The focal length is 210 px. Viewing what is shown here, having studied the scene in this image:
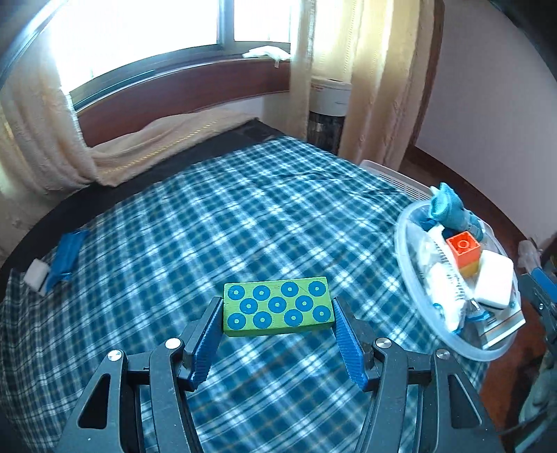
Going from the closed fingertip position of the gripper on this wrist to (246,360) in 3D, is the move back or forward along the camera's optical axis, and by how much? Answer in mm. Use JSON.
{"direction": "forward", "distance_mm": 24}

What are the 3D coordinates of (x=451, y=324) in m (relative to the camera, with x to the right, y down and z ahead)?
(0.153, 0.071, 0.136)

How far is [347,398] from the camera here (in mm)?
135

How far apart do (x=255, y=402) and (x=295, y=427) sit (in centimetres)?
3.8

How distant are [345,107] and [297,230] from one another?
45.7 cm

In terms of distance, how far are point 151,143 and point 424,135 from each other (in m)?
2.56

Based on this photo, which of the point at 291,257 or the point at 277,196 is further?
the point at 277,196

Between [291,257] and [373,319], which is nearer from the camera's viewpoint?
[373,319]

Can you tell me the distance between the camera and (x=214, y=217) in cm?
25.1

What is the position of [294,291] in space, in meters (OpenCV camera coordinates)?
(0.008, 0.025, 0.116)

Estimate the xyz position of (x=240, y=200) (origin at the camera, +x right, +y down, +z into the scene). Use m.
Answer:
(-0.051, -0.058, 0.273)

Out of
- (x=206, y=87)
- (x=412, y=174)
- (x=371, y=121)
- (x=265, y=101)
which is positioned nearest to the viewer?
(x=206, y=87)

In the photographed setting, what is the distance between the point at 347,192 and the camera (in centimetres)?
29.3

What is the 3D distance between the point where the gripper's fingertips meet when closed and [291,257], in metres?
0.09

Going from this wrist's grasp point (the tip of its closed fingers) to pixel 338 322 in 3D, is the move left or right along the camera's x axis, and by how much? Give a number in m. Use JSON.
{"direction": "right", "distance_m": 0.031}

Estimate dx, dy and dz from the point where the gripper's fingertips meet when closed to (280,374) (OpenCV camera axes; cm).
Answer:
(0.1, 6.8, 1.8)

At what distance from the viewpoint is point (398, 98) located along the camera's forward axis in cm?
70.4

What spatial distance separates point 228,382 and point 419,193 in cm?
65.9

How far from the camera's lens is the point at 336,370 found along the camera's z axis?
15.1 cm

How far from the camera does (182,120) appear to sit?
0.36 metres

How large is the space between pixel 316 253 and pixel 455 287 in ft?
0.49

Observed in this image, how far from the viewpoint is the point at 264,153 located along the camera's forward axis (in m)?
0.36

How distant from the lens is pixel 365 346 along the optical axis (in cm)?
7.5

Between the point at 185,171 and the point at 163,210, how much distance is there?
0.10 metres

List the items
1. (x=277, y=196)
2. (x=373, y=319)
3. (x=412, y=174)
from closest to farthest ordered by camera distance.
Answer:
(x=373, y=319) < (x=277, y=196) < (x=412, y=174)

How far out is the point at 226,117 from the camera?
427mm

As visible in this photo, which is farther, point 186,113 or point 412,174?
point 412,174
